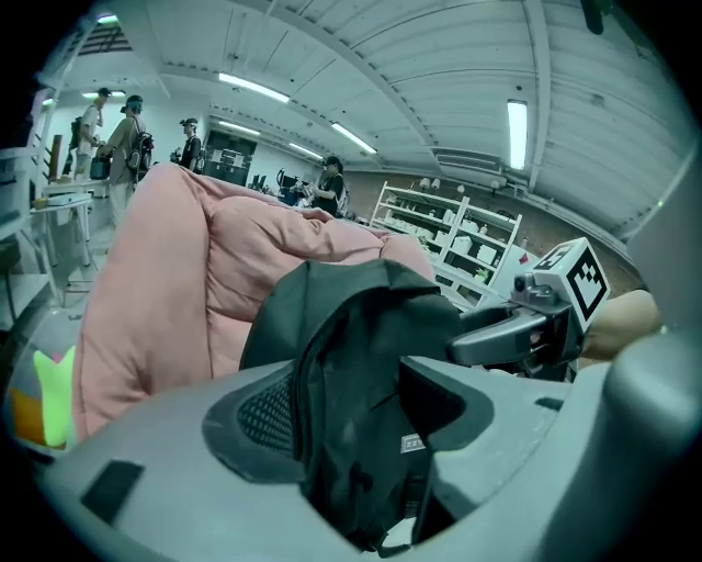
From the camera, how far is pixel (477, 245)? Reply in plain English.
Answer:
The estimated depth of pixel (477, 245) from the camera is 2.64 m.
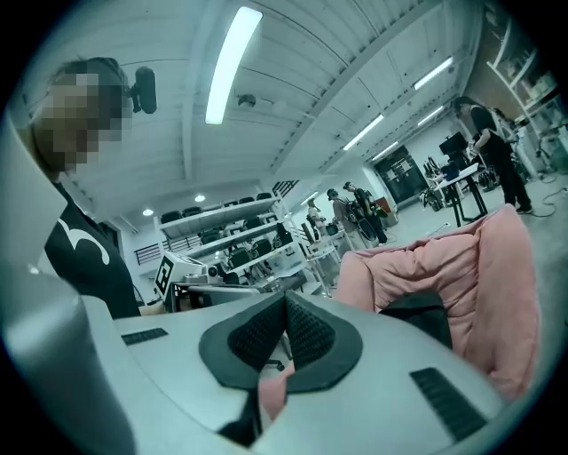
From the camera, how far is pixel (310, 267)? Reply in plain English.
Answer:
The estimated depth of pixel (310, 267) from the camera is 2.45 m.
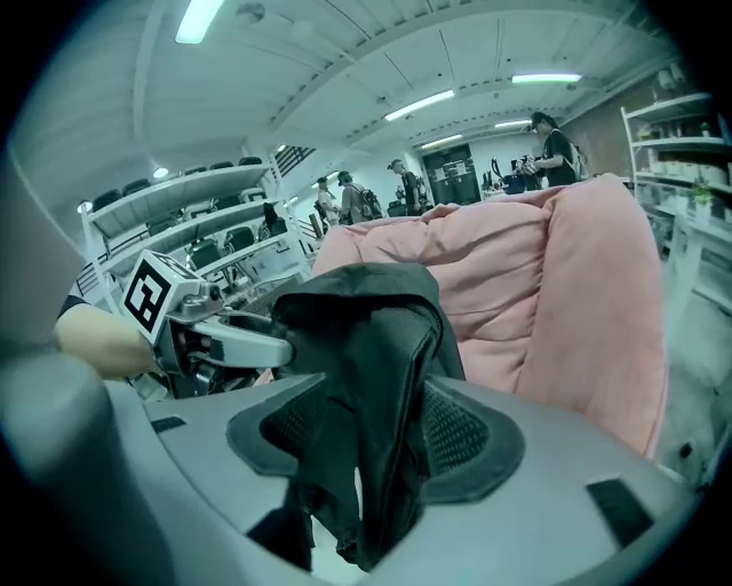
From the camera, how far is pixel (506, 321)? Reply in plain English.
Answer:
The estimated depth of pixel (506, 321) from the camera is 0.23 m.
